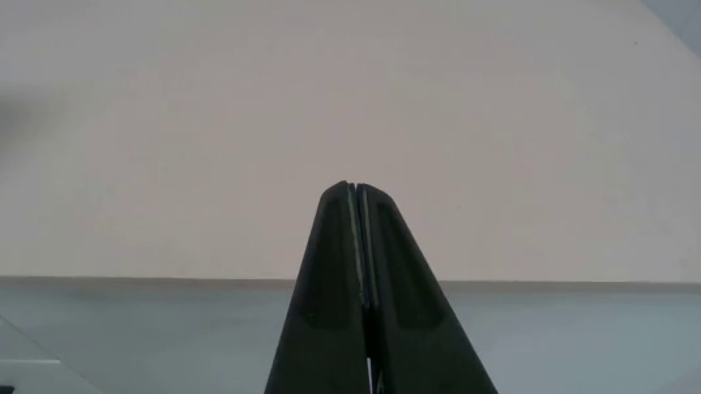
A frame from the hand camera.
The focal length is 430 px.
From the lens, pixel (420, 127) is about 47.8 cm away.
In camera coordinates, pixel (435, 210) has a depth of 39.5 cm.
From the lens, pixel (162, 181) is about 41.8 cm away.
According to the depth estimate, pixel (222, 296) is 37.5 cm from the camera.
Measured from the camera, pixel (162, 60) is 58.7 cm away.
